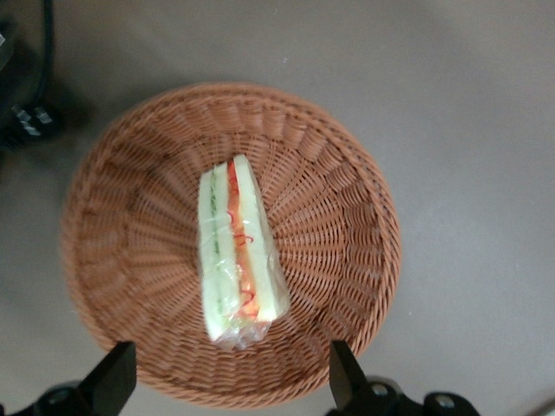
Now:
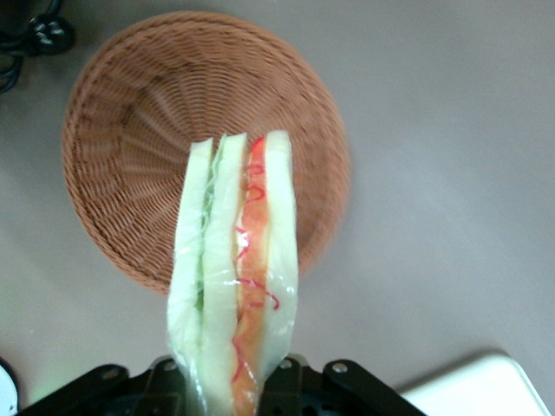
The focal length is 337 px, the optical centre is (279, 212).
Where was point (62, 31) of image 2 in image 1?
[50, 120]
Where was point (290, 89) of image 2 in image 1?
[319, 153]
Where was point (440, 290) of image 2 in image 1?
[500, 344]
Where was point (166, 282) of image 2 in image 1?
[200, 390]
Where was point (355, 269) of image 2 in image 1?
[406, 334]
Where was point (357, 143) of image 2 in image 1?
[393, 199]
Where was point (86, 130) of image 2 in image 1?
[89, 226]
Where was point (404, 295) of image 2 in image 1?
[463, 354]
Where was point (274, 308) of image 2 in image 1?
moved
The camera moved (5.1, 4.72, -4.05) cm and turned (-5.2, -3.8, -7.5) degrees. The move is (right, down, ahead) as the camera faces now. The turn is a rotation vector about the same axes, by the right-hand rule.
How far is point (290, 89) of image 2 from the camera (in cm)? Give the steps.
In image 1: (319, 153)
Lens distortion: small
Corrected for the turn = (319, 153) rotated by (5.2, 3.8, 7.5) degrees = (353, 128)
Shift in x = 353 - 290 = 63 px
Pixels from centre = 353 - 279 = 74 px
Depth = (focal length * move right - pixels from centre * move ahead) / shift = (337 * 5.1 - 74 * (-4.05)) / 63 = (1718.7 - (-299.7)) / 63 = 2018.4 / 63 = 32.0 cm
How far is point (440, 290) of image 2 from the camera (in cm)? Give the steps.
In image 1: (500, 344)
Lens distortion: small
Corrected for the turn = (500, 344) rotated by (5.2, 3.8, 7.5) degrees = (507, 344)
Shift in x = 507 - 440 = 67 px
Pixels from centre = 507 - 279 = 228 px
Depth = (focal length * move right - pixels from centre * move ahead) / shift = (337 * 5.1 - 228 * (-4.05)) / 67 = (1718.7 - (-923.4)) / 67 = 2642.1 / 67 = 39.4 cm
